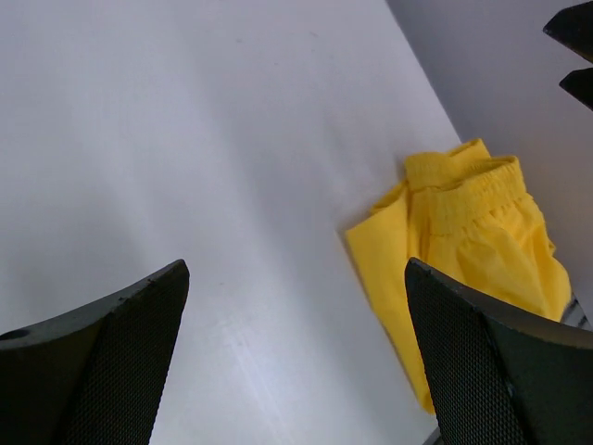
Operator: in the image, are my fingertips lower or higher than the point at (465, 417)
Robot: higher
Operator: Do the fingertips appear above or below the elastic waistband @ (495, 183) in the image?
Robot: below
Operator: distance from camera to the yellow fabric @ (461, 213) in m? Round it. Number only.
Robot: 0.39
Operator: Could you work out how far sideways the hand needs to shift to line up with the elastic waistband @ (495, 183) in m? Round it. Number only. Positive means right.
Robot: 0.22
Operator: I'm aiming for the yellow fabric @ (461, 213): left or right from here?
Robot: right
